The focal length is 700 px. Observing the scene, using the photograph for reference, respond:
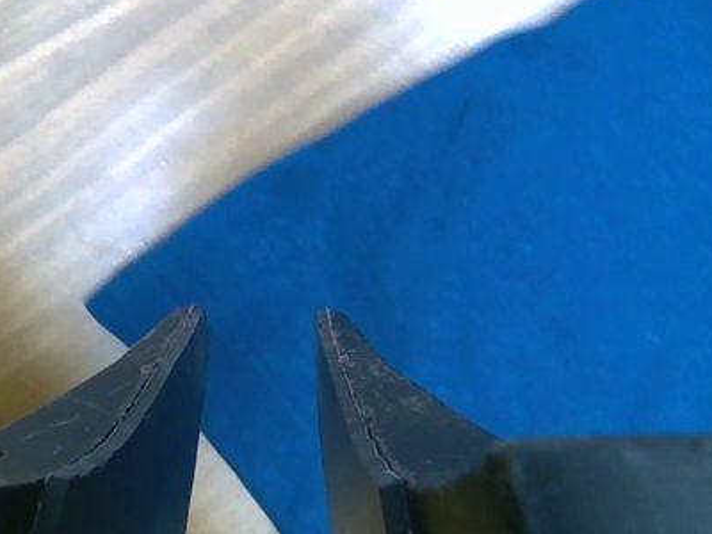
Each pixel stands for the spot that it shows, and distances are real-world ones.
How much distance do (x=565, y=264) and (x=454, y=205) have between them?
1.46 inches

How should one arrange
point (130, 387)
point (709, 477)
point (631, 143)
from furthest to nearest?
1. point (631, 143)
2. point (130, 387)
3. point (709, 477)

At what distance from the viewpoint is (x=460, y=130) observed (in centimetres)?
19.5

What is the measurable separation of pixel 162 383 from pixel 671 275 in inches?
6.52

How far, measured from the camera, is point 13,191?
0.183 metres

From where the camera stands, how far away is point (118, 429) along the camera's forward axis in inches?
3.18

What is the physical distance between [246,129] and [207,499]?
0.363 ft

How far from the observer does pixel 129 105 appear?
18.3 centimetres

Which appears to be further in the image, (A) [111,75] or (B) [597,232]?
(B) [597,232]

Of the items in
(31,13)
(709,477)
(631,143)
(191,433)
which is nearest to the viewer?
(709,477)

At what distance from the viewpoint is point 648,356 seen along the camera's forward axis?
8.50 inches

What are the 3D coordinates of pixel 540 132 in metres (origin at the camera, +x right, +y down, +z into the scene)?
(0.051, -0.037, 0.198)

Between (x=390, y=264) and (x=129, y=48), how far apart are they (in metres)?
0.093

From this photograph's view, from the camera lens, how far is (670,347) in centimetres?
21.6

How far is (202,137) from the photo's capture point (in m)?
0.187

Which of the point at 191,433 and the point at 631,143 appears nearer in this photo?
the point at 191,433

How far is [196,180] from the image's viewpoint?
189 mm

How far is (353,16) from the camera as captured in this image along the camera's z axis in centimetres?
18.6

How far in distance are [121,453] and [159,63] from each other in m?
0.135

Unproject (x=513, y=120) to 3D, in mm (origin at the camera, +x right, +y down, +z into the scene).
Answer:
(43, -41, 196)

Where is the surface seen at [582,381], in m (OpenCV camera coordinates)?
(0.067, 0.034, 0.215)

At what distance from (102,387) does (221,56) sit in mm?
115

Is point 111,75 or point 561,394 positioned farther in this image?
point 561,394
